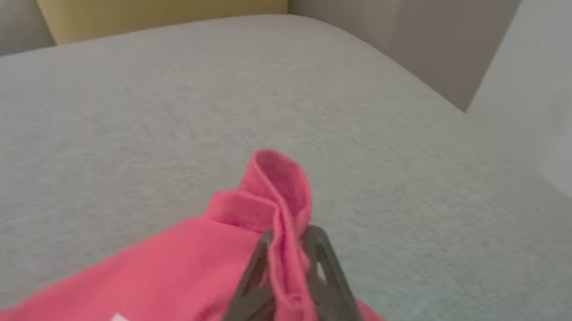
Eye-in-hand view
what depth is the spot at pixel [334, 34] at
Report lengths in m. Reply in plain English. The depth is 0.386 metres.
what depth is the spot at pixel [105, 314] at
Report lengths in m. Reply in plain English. About 0.140 metres from the camera.
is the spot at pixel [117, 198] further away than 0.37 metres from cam Nope
